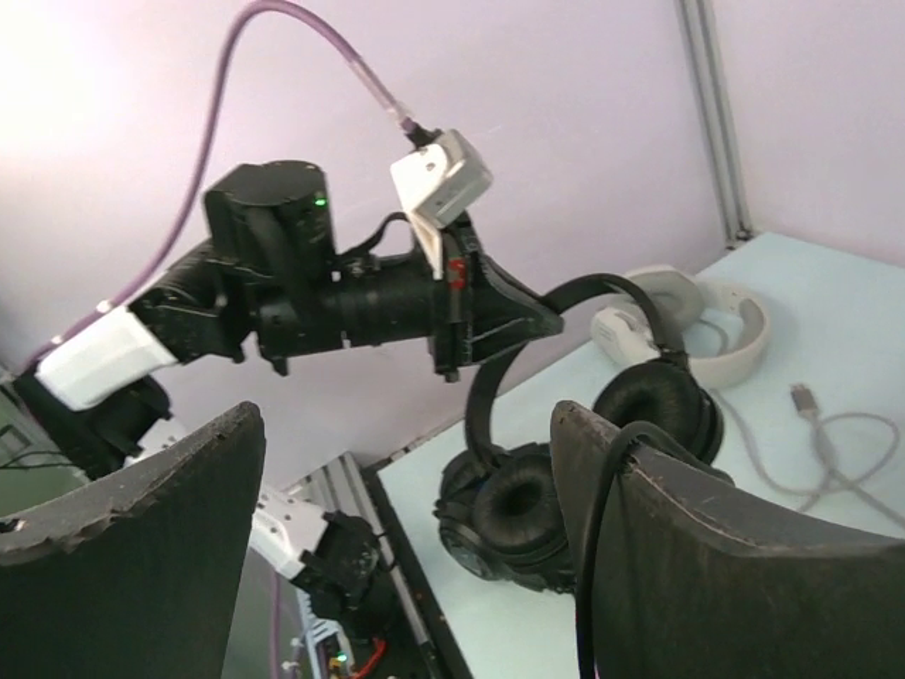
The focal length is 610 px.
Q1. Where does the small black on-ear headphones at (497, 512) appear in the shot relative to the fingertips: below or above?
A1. below

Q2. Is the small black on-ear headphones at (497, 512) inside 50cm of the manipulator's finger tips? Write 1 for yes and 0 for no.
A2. 1

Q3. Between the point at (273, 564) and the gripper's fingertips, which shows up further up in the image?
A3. the gripper's fingertips

